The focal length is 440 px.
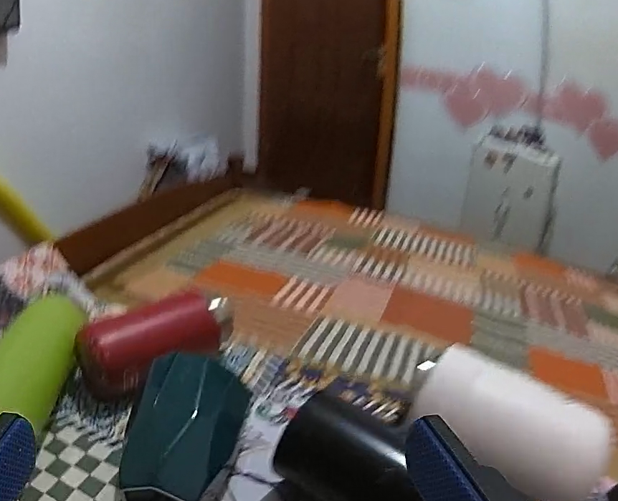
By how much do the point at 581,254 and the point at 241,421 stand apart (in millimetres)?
2191

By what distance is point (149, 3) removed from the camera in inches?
67.60

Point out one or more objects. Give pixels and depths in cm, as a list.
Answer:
- white cup [514, 424]: 22.1 cm
- black cup [345, 467]: 21.0 cm
- red cup [153, 336]: 31.2 cm
- lime green cup [15, 374]: 23.1 cm
- dark teal faceted cup [184, 432]: 21.3 cm

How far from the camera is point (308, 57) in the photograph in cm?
265.3

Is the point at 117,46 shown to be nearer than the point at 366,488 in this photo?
No

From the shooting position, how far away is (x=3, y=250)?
1.24 m

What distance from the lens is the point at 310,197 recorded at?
298.1cm

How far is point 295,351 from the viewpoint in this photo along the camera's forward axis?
27.84 inches

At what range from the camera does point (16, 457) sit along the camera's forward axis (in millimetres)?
83

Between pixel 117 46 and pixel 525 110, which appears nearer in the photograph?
pixel 117 46

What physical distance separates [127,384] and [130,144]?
1.75 meters

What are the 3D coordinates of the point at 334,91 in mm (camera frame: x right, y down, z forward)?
(190, -1003, 2683)

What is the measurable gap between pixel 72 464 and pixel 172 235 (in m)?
0.91

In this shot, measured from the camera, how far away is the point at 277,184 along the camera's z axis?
3.04 m

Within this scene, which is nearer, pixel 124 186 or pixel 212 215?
pixel 212 215

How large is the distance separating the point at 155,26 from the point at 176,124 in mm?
535

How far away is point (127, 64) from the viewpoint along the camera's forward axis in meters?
1.69

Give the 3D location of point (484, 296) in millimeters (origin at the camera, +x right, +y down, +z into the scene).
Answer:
(407, 95, 962)
